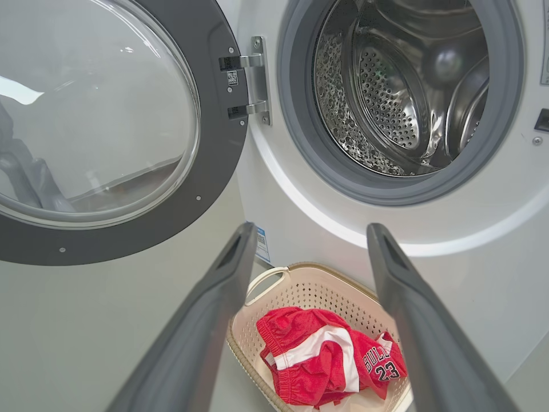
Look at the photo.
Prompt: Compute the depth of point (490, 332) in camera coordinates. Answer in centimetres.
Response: 35.5 cm

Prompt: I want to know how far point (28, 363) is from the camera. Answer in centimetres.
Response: 57.2 cm

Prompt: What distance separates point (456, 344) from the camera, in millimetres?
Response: 57 mm

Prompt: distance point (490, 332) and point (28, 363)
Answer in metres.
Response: 0.859 m

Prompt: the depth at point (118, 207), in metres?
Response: 0.367 m

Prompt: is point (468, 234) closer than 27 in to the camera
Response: yes

